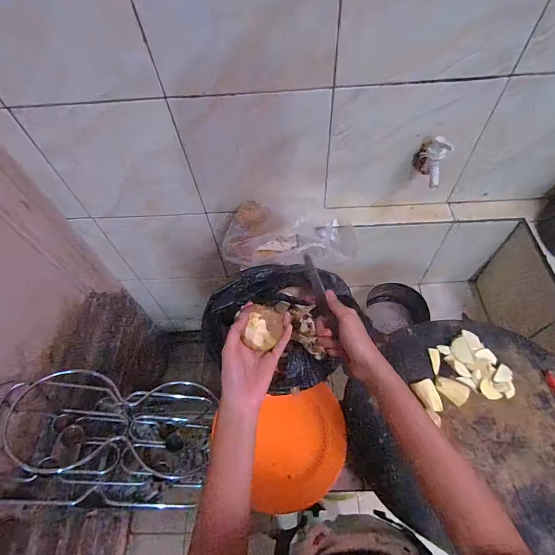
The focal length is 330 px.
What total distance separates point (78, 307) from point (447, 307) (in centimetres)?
110.6

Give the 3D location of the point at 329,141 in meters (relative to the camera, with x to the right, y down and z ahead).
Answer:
(0.105, -0.273, 0.674)

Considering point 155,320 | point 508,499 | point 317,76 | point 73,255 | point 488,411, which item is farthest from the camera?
point 155,320

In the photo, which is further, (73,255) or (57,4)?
(73,255)

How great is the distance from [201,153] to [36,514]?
892mm

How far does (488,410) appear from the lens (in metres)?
0.517

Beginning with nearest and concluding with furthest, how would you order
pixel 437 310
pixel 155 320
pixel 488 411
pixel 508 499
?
pixel 508 499 < pixel 488 411 < pixel 437 310 < pixel 155 320

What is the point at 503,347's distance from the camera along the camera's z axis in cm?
56.5

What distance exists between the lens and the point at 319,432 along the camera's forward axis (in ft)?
1.815

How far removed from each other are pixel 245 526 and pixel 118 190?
28.56 inches

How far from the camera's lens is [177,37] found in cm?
52.1

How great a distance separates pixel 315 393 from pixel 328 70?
0.547 metres

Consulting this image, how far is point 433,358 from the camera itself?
22.31 inches

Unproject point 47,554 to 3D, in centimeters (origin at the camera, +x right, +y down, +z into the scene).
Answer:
(-53.4, 64.5, 77.9)

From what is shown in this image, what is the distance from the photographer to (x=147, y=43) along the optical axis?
1.736 ft

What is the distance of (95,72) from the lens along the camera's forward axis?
0.572 m

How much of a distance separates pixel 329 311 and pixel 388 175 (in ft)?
1.366

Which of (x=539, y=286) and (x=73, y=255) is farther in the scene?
(x=73, y=255)

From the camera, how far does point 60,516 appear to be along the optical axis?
81.6 centimetres

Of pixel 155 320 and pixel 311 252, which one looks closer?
pixel 311 252

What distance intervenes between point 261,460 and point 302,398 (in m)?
0.118

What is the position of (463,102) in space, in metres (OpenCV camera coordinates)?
(0.340, -0.321, 0.614)

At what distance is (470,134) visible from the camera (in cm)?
67.3
